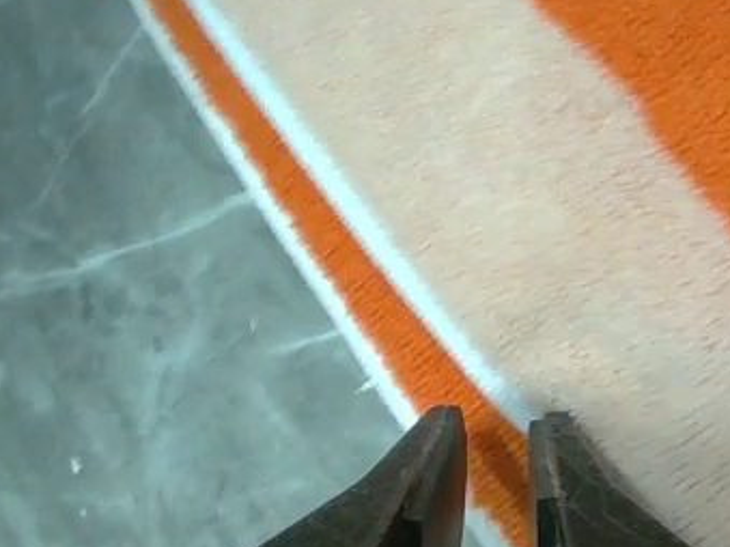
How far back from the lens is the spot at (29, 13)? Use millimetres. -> 230
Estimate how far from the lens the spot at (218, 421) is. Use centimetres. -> 20.0
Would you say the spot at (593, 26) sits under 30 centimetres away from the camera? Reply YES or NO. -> YES
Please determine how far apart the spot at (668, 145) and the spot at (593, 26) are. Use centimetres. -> 2.1
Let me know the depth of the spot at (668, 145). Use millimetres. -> 127
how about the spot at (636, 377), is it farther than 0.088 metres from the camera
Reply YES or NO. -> YES
